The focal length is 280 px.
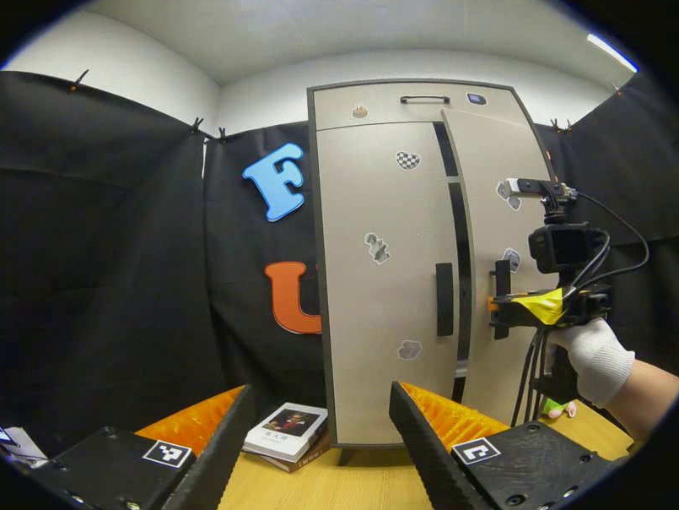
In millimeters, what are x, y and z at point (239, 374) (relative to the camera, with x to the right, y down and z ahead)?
(-410, 558, 962)

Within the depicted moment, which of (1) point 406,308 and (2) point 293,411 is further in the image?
(2) point 293,411

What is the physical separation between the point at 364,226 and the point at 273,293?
619 millimetres

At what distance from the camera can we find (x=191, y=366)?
771 mm

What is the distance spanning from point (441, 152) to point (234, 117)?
1.572 m

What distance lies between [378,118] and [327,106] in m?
0.116

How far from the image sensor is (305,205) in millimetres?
1007

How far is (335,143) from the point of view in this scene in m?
0.499

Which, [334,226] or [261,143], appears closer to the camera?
[334,226]

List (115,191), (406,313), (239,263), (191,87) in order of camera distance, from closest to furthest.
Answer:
(406,313), (115,191), (239,263), (191,87)

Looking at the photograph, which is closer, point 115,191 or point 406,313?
point 406,313

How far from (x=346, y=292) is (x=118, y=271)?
0.660m

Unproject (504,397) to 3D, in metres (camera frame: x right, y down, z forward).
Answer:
(0.341, 0.315, 0.397)

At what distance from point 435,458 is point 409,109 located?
2.018 feet

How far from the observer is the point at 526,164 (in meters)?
0.429

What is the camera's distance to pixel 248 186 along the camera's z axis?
103.0cm

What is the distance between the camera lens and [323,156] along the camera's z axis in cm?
50.0

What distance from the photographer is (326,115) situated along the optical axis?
50.9cm

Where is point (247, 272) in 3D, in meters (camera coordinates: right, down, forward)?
(-0.350, 0.072, 0.983)

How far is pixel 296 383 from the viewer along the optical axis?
954 millimetres

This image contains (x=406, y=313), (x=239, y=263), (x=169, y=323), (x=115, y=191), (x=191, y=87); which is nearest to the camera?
(x=406, y=313)

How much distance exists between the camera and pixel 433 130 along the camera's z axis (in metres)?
0.476

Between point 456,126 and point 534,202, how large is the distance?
227 millimetres
